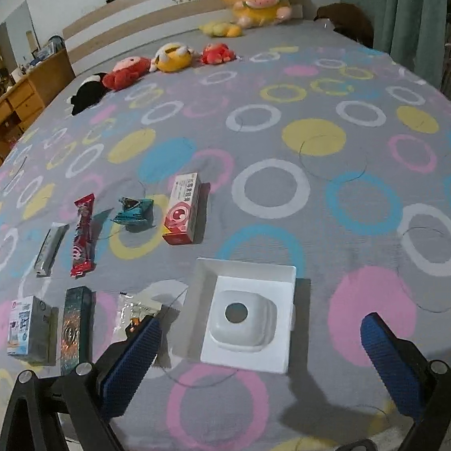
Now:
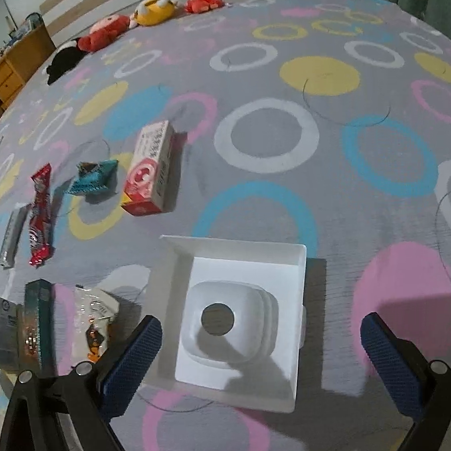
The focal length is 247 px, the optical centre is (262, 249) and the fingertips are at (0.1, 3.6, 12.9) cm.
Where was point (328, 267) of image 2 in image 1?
[312, 284]
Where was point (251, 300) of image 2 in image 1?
[258, 304]
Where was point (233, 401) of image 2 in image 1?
[242, 376]
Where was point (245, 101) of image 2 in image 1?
[255, 160]
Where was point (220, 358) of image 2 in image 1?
[236, 340]
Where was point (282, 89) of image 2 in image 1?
[283, 150]
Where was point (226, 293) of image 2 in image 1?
[242, 297]
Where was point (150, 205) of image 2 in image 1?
[185, 237]
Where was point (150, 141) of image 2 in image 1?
[184, 189]
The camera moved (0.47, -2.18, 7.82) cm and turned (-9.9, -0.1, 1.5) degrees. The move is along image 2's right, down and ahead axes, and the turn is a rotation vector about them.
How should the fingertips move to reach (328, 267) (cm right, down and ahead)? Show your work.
In image 1: (312, 284)
Lens distortion: small
Without the rotation = (312, 284) rotated by (9.9, 0.1, -1.5) degrees = (312, 240)
Parallax in y = 240 − 267 = -27 px
Pixels from centre = 240 − 249 = -9 px
Depth = (focal length × move down − pixels from centre × move ahead) / parallax = (247 × (-2.18) − (-9) × 7.82) / (-27) = (-538.46 − (-70.38)) / (-27) = -468.08 / (-27) = 17.3 cm
Right of the camera ≈ 4.8 cm
Down from the camera ≈ 1.3 cm
From the fingertips = (right, down, depth) − fingertips = (4.8, 1.3, 17.3) − (0.1, 3.6, 12.9) = (4.7, -2.3, 4.4) cm
Is that point where the fingertips would close? no
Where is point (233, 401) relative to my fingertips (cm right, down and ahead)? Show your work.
In image 1: (242, 376)
Lens distortion: too large to triangulate
Estimated depth ≈ 14.2 cm
Right of the camera ≈ -1.9 cm
Down from the camera ≈ 10.2 cm
From the fingertips = (right, down, depth) − fingertips = (-1.9, 10.2, 14.2) − (0.1, 3.6, 12.9) = (-2.0, 6.6, 1.3) cm
Is that point where the fingertips would close? no
